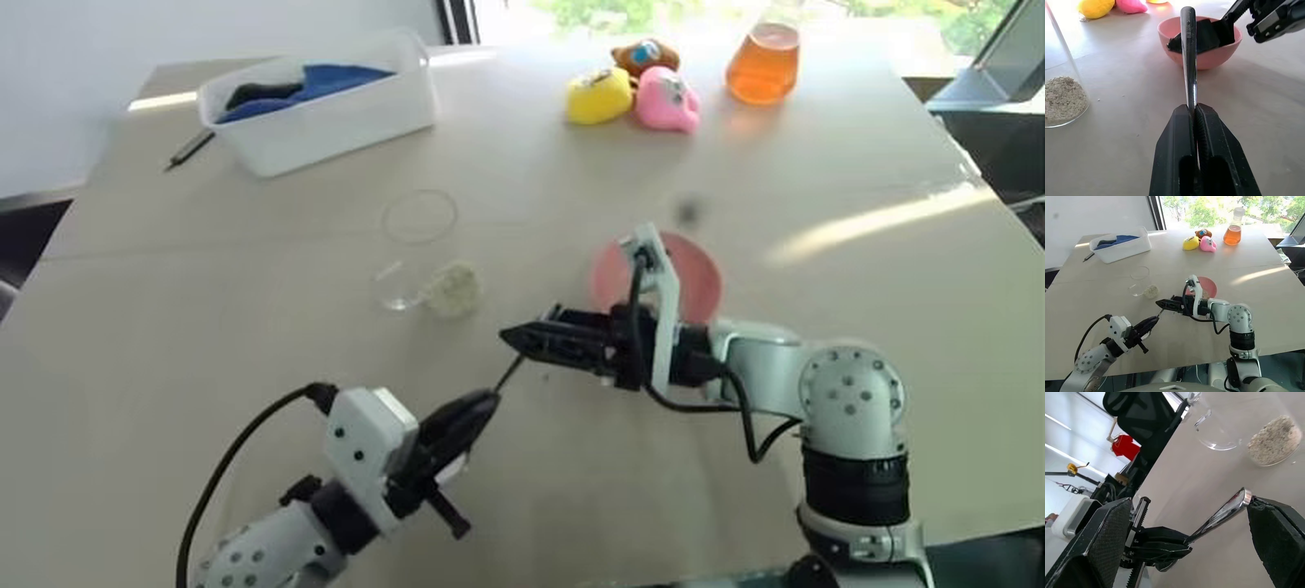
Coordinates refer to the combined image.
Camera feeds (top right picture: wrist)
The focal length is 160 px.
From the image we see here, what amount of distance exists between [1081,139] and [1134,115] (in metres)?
0.057

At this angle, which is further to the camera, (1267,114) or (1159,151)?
(1267,114)

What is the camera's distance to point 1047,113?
0.157m

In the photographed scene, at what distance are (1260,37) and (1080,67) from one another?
249mm

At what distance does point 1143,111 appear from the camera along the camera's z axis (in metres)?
0.189

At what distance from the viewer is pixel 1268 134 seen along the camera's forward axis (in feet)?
0.555

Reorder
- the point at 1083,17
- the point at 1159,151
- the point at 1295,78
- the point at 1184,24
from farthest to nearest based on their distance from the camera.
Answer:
the point at 1083,17 > the point at 1295,78 > the point at 1184,24 > the point at 1159,151

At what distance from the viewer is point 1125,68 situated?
0.254 meters

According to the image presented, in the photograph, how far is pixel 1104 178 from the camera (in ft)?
0.425

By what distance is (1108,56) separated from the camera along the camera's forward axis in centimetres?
27.8

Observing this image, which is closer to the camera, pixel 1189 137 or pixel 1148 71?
pixel 1189 137

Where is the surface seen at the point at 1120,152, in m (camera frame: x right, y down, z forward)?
(-0.051, 0.050, 0.149)

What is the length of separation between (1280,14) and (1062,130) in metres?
0.226

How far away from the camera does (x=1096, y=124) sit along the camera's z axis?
17.3 cm

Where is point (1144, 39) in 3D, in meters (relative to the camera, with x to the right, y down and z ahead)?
(-0.063, -0.123, 0.334)

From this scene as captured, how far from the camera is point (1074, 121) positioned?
0.174 m

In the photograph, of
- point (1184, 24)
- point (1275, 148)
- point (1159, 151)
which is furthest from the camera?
point (1275, 148)

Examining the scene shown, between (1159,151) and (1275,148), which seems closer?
(1159,151)

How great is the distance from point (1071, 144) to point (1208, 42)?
0.170 m

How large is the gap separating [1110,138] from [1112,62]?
14.9 cm

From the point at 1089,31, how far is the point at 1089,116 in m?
0.252

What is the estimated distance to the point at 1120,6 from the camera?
1.388 ft

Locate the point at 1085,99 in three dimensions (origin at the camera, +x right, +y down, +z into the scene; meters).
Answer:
(-0.100, 0.001, 0.179)
